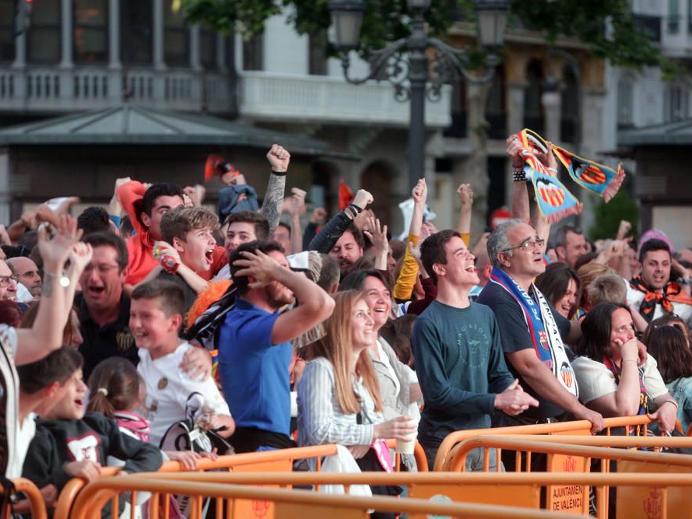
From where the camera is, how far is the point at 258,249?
11852 mm

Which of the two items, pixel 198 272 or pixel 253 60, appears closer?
pixel 198 272

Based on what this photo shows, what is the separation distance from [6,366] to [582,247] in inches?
581

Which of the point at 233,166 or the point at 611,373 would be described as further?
the point at 233,166

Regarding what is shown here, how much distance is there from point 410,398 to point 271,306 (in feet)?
7.05

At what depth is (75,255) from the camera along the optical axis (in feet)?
33.3

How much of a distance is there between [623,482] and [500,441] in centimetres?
172

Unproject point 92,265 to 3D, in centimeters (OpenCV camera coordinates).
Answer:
(-107, 3, 1289)

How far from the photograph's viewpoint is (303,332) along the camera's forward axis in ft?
38.1

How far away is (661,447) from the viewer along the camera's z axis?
608 inches

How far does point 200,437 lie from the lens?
37.3ft

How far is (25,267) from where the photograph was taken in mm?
16157

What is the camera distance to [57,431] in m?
10.4

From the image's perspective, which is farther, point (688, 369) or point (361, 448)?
point (688, 369)

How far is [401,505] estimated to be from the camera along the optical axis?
30.4ft

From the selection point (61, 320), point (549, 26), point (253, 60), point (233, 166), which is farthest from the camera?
point (253, 60)

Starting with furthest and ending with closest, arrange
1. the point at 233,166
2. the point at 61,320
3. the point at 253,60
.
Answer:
the point at 253,60, the point at 233,166, the point at 61,320

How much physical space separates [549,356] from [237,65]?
1985 inches

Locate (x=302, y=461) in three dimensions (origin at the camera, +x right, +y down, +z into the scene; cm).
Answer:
(-18, 81, 1230)

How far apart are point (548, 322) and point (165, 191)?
82.3 inches

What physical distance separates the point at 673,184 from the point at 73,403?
20796 millimetres

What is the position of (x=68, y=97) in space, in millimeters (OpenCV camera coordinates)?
(-5671, -3304, 62408)

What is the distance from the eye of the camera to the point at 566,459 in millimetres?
13328
